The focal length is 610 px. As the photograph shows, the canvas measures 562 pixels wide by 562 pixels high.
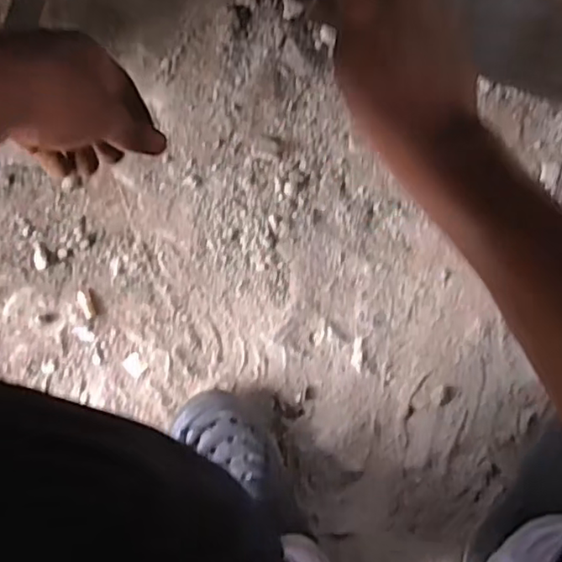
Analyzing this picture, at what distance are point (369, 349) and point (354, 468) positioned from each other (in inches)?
4.93

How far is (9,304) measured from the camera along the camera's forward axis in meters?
0.662

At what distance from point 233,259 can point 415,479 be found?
11.86 inches

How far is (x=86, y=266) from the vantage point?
666 millimetres

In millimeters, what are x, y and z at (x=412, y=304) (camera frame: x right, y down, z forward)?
(143, 26, 641)

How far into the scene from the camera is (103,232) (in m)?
0.668

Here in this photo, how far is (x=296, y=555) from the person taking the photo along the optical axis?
525mm

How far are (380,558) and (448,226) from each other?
0.440 meters

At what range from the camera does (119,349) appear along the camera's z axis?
0.660m

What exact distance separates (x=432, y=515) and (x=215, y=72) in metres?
0.515

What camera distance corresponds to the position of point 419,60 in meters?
0.329

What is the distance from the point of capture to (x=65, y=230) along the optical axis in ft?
2.194

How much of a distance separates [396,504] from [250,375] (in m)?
0.205

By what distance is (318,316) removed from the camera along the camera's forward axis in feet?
2.107

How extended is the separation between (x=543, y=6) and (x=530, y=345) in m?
0.255

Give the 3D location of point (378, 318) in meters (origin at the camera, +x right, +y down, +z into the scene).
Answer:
(0.106, 0.041, 0.640)

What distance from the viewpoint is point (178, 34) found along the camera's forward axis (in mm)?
639

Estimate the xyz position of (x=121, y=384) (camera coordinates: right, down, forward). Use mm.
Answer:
(-162, 108, 655)
